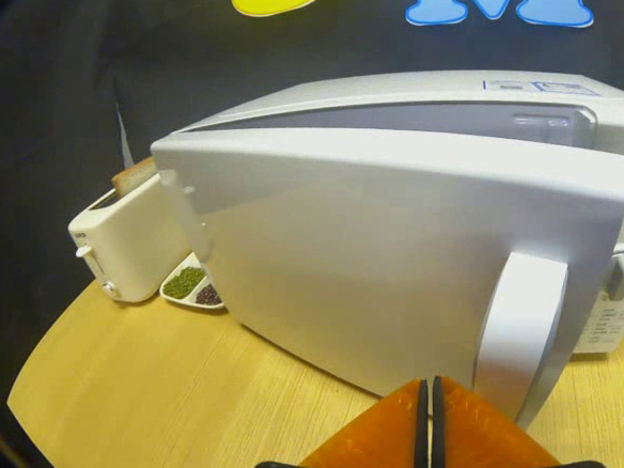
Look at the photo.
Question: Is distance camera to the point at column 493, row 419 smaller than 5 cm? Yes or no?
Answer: no

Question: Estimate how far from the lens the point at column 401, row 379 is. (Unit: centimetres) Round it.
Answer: 21

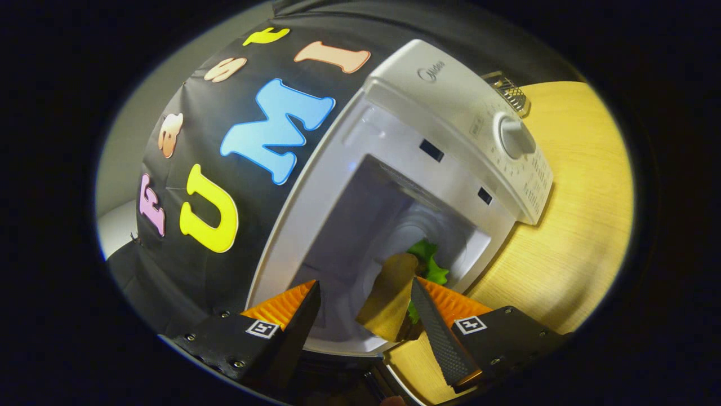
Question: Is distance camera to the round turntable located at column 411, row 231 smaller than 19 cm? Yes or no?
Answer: no

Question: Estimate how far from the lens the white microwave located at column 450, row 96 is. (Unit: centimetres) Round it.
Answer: 9

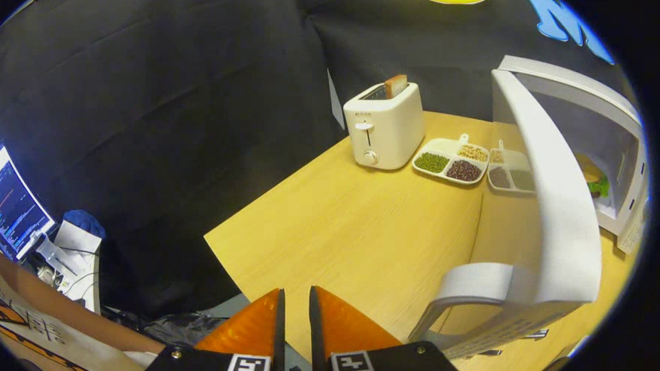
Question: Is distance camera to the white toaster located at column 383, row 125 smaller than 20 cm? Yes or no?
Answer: no

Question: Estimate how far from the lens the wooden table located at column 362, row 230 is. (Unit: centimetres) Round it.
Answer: 39

